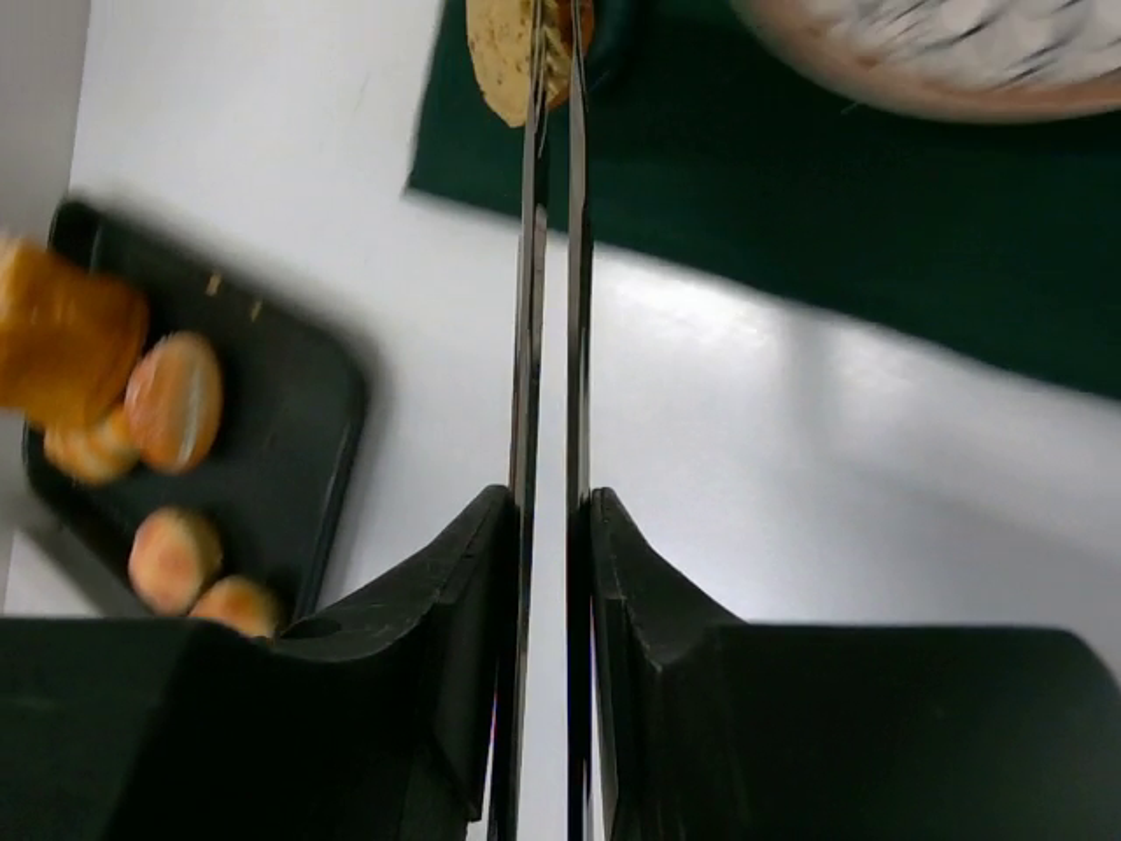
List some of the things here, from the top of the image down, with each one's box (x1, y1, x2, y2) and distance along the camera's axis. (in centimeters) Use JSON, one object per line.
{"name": "dark green mat", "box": [410, 0, 1121, 396], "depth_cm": 20.9}
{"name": "black tray", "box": [23, 201, 368, 618], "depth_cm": 41.4}
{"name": "orange bread block", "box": [0, 237, 149, 429], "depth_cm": 41.6}

